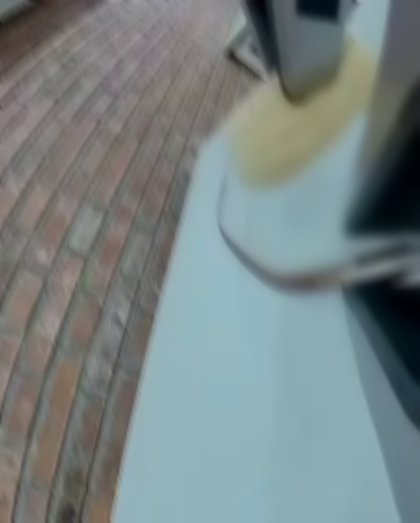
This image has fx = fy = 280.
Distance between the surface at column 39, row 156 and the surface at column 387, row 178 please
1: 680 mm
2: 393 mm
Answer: 1
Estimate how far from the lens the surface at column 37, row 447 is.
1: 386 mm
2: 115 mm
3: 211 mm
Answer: 1
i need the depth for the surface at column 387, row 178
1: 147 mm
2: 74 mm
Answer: 2
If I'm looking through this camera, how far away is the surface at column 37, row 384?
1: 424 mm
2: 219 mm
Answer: 1
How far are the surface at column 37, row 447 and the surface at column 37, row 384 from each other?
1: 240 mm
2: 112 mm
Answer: 2
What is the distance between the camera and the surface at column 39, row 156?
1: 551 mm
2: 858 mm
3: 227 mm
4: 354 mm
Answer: 1
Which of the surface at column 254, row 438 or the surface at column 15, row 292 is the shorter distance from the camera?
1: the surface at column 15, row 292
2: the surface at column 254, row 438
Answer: 2
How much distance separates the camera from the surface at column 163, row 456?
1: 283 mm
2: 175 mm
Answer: 1
